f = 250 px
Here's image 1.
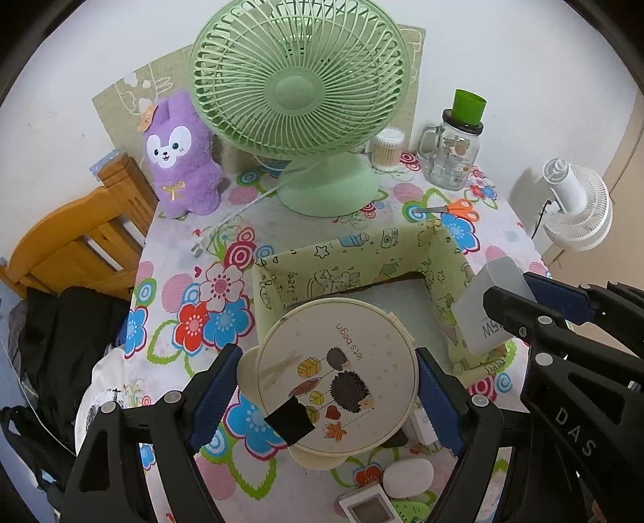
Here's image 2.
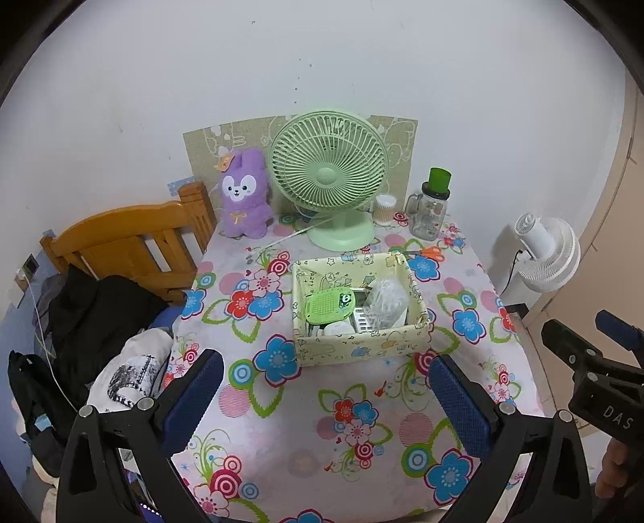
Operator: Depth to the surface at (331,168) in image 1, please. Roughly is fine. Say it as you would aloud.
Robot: thirty-seven centimetres
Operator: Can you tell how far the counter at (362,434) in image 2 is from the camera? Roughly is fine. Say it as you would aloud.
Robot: thirty-two centimetres
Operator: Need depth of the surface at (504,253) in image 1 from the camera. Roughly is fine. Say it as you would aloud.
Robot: thirty-three centimetres
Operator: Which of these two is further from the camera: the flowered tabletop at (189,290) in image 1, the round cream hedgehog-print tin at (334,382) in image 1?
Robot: the flowered tabletop
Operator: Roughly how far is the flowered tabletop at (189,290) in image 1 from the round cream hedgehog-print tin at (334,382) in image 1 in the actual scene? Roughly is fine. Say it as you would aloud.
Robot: thirty centimetres
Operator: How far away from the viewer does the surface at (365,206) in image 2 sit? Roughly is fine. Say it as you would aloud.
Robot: sixty-nine centimetres
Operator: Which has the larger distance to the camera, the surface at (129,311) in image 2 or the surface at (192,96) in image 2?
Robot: the surface at (129,311) in image 2
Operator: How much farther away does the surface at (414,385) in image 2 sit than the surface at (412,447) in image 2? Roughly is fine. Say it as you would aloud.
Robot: seven centimetres
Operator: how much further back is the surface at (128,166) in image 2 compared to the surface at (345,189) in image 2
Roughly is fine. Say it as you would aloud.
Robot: eight centimetres
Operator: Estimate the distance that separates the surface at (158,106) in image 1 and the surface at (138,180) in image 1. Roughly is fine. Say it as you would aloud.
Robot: sixteen centimetres
